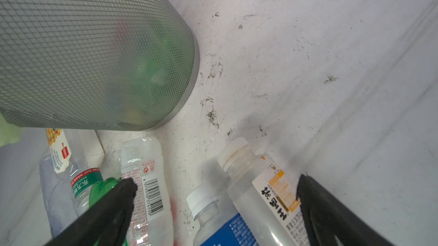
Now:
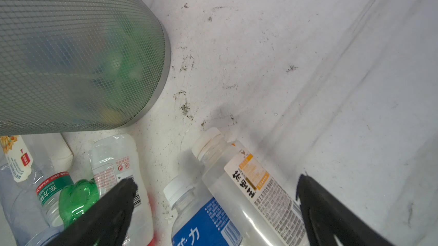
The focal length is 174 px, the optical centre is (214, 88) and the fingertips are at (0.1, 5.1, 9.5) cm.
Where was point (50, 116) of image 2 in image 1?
[84, 113]
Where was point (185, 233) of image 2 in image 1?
out of view
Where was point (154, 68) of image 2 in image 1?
[183, 73]
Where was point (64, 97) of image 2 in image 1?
[100, 97]
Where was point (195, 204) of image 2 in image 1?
[218, 218]
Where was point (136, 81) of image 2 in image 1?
[164, 86]
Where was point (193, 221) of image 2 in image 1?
[216, 236]
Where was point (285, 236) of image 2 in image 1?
out of view
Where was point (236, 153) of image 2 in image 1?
[265, 168]
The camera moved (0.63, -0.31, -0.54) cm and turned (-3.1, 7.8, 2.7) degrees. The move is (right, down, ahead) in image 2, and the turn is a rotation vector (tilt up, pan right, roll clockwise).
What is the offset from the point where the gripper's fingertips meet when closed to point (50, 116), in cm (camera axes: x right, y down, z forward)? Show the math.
Same point in image 1: (84, 113)
Lens distortion: small
Corrected for the turn = (84, 113) rotated by (3.1, -7.8, -2.7) degrees = (45, 113)
Parallax in x = 45 − 50 = -5 px, too small to triangulate
Depth by eye ≈ 17.2 cm
Right of the camera ≈ -16.3 cm
Down from the camera ≈ 2.6 cm
From the fingertips = (right, down, depth) − fingertips = (-16.3, 2.6, 17.2) − (0.1, 5.1, 9.5) = (-16.4, -2.5, 7.7) cm
Would the fingertips close on that exact spot? no
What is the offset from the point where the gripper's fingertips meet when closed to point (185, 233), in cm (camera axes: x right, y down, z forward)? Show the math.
Same point in image 1: out of view, so can't triangulate
Depth by eye ≈ 16.3 cm
Right of the camera ≈ -2.7 cm
Down from the camera ≈ 12.7 cm
From the fingertips = (right, down, depth) − fingertips = (-2.7, 12.7, 16.3) − (0.1, 5.1, 9.5) = (-2.8, 7.6, 6.8) cm
Would the fingertips close on that exact spot? no
